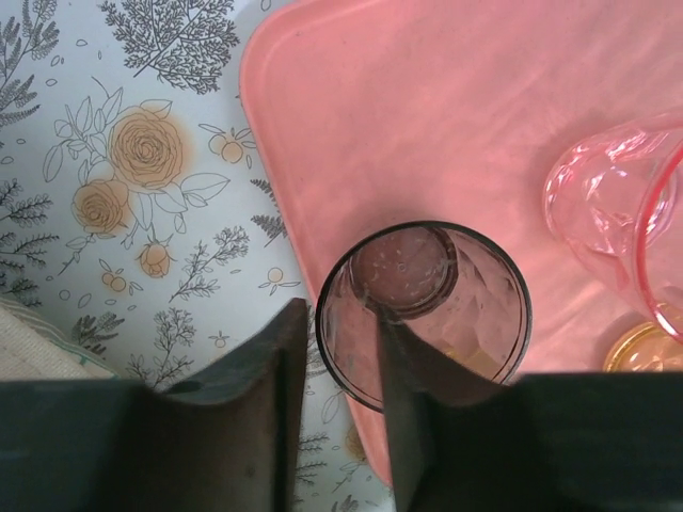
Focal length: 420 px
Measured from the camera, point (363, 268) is 7.8 inches away.
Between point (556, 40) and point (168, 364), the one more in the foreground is point (556, 40).
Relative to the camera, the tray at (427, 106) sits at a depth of 7.7 inches.
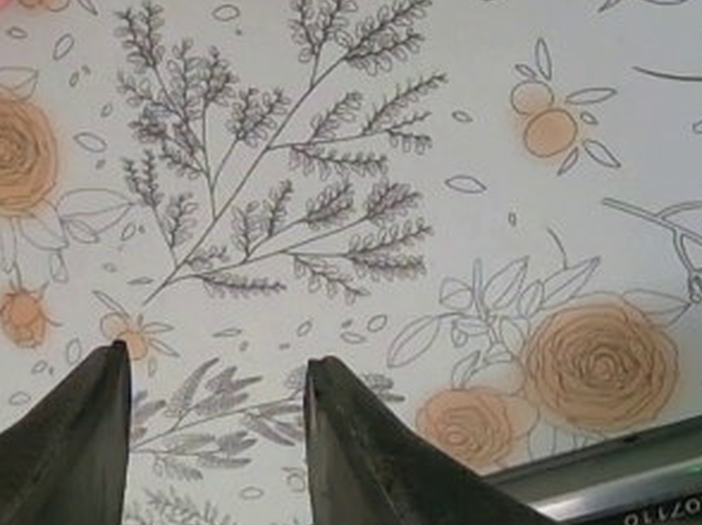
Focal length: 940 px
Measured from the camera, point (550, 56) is 9.1 inches away.
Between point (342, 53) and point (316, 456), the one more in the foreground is point (316, 456).
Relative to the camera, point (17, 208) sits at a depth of 10.9 inches.
